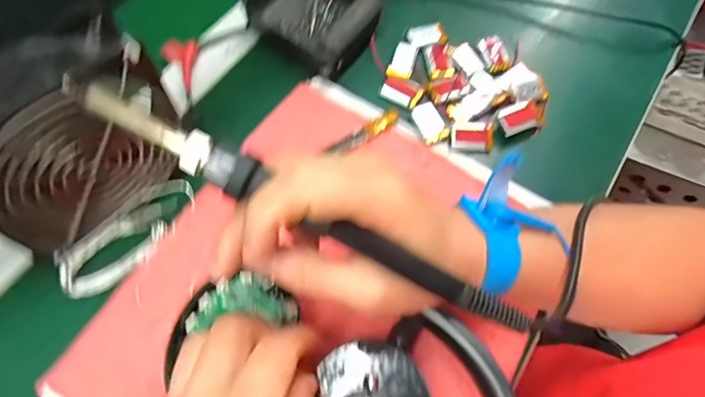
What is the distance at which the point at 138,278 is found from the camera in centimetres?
29.4

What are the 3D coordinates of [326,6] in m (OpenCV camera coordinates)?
(-0.023, -0.167, 0.405)

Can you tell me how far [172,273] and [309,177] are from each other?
0.159 meters

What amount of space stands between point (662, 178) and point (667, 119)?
0.070 metres

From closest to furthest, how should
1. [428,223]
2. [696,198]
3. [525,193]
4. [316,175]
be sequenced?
[316,175] < [428,223] < [525,193] < [696,198]

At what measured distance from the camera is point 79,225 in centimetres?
29.1

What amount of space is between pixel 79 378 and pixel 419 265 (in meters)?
0.210

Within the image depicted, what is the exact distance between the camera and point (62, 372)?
267 mm

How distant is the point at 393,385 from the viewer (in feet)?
0.815

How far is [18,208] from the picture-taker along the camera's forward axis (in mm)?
248

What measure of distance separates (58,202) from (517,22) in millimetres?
399

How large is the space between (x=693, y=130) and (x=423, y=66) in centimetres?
37.4

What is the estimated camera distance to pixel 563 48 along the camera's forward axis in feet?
1.410

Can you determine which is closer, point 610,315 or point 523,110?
point 610,315

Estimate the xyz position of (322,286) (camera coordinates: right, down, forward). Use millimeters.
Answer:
(-13, 38, 201)

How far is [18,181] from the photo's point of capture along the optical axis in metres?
0.238

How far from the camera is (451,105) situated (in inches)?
14.27

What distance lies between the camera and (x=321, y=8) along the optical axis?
0.402 metres

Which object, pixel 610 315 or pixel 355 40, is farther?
pixel 355 40

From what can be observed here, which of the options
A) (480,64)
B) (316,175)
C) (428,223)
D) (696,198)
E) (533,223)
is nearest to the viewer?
(316,175)

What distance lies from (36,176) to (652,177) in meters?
0.611

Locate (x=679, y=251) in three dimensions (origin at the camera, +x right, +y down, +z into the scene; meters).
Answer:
(0.190, 0.031, 0.271)
